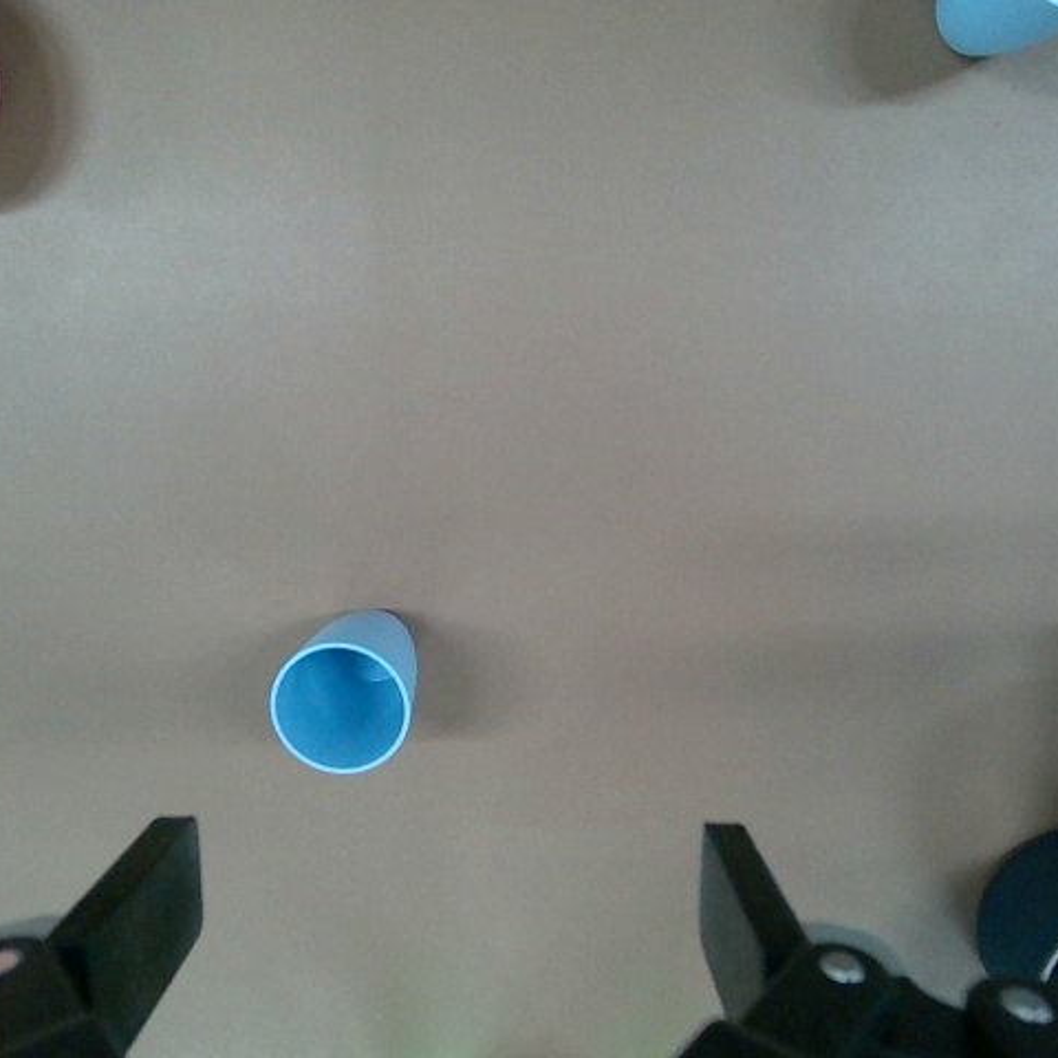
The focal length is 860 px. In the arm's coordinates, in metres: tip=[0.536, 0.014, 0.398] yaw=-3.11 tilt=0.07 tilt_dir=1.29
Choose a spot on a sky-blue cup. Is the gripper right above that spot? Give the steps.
Sky-blue cup: at (344, 693)
Going straight down, the gripper lands at: (505, 512)
Error right in the image ≈ -0.104 m
Error up in the image ≈ -0.111 m
Image right, in the arm's axes = (cos(yaw), sin(yaw)) = (cos(-3.11), sin(-3.11)) = (-1.000, -0.032)
Image up, in the arm's axes = (-sin(yaw), cos(yaw)) = (0.032, -1.000)
Move = error right × image right + error up × image up = -0.104 × (-1.000, -0.032) + (-0.111) × (0.032, -1.000) = (0.100, 0.114) m
New position = tip + move = (0.536, 0.014) + (0.100, 0.114) = (0.636, 0.128) m
Distance to move = √(0.100² + 0.114²) = 0.152 m
Lined up (within 0.02 m)? 0.152 ≥ 0.02, so no
